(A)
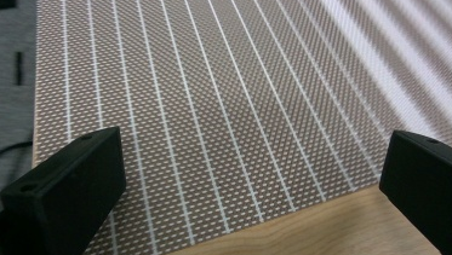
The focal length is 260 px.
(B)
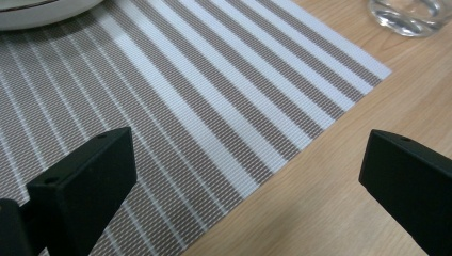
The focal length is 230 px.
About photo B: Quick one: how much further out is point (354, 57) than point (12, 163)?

It's 5.2 cm deeper.

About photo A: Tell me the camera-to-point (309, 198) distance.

I'd say 10.0 cm.

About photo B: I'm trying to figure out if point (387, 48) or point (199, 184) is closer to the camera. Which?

Point (199, 184), by the look of it.

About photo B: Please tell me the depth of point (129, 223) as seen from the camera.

Roughly 11.6 cm.

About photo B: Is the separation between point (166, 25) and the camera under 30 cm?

yes

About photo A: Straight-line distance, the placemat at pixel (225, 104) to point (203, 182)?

Around 3.6 cm.

